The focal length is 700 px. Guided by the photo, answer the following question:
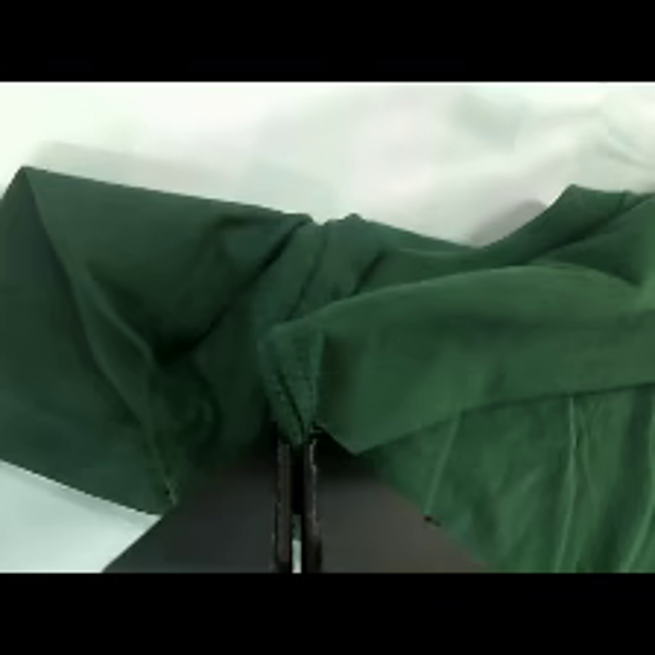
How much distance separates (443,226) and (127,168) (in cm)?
13.4

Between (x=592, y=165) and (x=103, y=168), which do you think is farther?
(x=592, y=165)

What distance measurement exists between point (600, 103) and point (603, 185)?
0.04 meters

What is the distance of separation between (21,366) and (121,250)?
0.147 feet

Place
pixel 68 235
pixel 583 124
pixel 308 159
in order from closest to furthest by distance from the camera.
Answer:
pixel 68 235 < pixel 308 159 < pixel 583 124

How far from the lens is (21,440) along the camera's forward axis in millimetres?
209

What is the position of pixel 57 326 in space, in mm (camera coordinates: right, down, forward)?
(-73, -4, 206)

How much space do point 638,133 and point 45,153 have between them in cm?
28.0

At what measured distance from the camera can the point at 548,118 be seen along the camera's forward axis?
12.15 inches

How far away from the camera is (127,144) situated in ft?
0.71

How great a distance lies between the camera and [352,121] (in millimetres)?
257

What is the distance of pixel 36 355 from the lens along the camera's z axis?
0.20 m

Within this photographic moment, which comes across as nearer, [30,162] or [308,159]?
[30,162]

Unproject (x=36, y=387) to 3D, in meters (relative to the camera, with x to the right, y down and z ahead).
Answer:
(-0.079, 0.014, 0.206)

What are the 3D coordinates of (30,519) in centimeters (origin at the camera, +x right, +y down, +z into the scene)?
(-8.8, 5.8, 22.6)

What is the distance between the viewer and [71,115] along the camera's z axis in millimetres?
206

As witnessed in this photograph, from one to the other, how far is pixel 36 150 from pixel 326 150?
100 millimetres

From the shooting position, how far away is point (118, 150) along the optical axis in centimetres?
21.5

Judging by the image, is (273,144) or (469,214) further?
(469,214)

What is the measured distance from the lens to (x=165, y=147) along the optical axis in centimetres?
22.3

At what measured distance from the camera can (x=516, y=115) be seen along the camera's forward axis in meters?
0.30

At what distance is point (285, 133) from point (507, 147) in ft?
0.36

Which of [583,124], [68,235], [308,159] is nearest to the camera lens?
[68,235]
